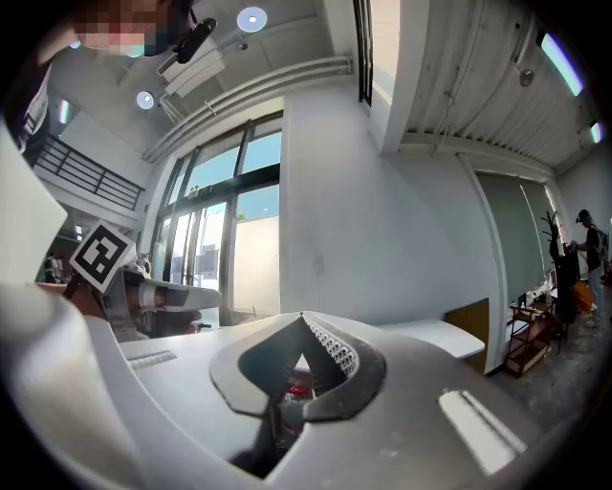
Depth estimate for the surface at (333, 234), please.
50.2 inches

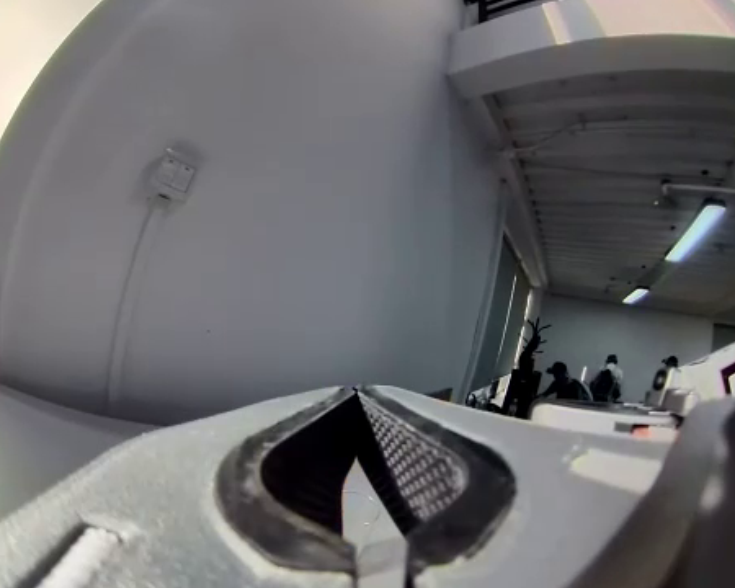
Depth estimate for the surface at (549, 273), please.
165.6 inches

